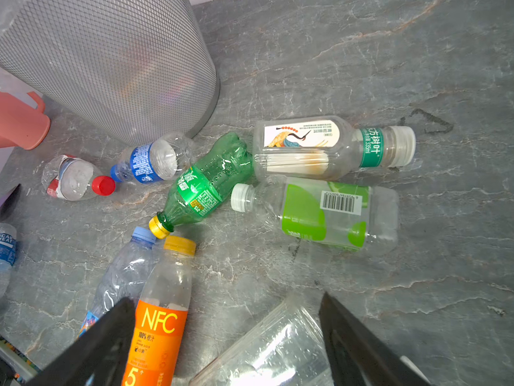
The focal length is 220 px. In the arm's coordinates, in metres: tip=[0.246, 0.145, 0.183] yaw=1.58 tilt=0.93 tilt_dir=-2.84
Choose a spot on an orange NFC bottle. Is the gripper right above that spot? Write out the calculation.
Orange NFC bottle: pixel (162, 308)
Where the gripper would land: (279, 294)
Error right in the picture ~ -0.115 m
Error up in the picture ~ -0.011 m
Picture right, in the arm's axes = (cos(yaw), sin(yaw)) = (cos(1.58), sin(1.58)) = (-0.009, 1.000)
Picture up, in the arm's axes = (-sin(yaw), cos(yaw)) = (-1.000, -0.009)
Move = error right * picture right + error up * picture up = -0.115 * (-0.009, 1.000) + (-0.011) * (-1.000, -0.009) = (0.012, -0.115) m
Target = tip + move = (0.246, 0.145) + (0.012, -0.115) = (0.258, 0.030) m
Distance to move = sqrt(0.012**2 + (-0.115)**2) = 0.116 m
Lined up (within 0.02 m)? 0.116 >= 0.02, so no
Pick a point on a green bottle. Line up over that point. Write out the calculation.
Green bottle: pixel (203, 187)
Where the gripper would land: (279, 294)
Error right in the picture ~ -0.072 m
Error up in the picture ~ 0.113 m
Picture right, in the arm's axes = (cos(yaw), sin(yaw)) = (cos(1.58), sin(1.58)) = (-0.009, 1.000)
Picture up, in the arm's axes = (-sin(yaw), cos(yaw)) = (-1.000, -0.009)
Move = error right * picture right + error up * picture up = -0.072 * (-0.009, 1.000) + 0.113 * (-1.000, -0.009) = (-0.112, -0.073) m
Target = tip + move = (0.246, 0.145) + (-0.112, -0.073) = (0.134, 0.072) m
Distance to move = sqrt((-0.112)**2 + (-0.073)**2) = 0.134 m
Lined up to begin with (within 0.02 m)? 0.134 >= 0.02, so no
